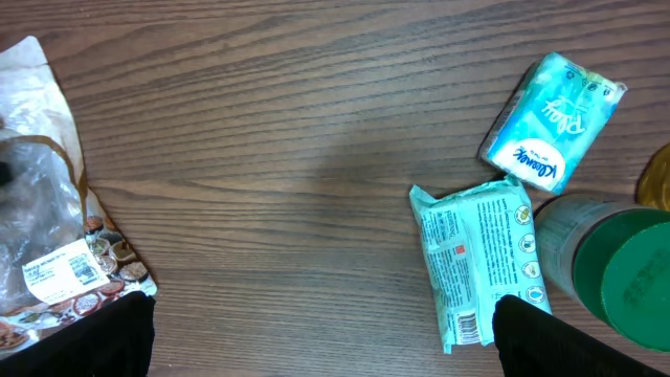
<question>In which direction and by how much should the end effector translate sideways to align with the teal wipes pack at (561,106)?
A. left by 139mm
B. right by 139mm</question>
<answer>B. right by 139mm</answer>
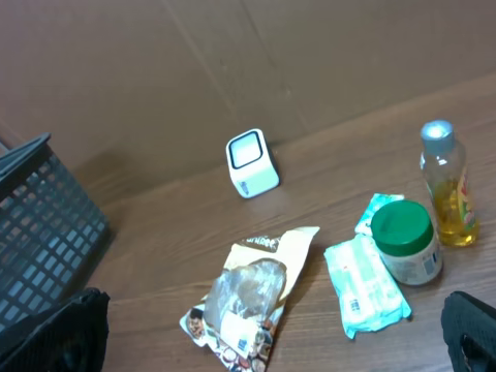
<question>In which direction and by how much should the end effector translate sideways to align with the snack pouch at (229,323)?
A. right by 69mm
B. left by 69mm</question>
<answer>B. left by 69mm</answer>
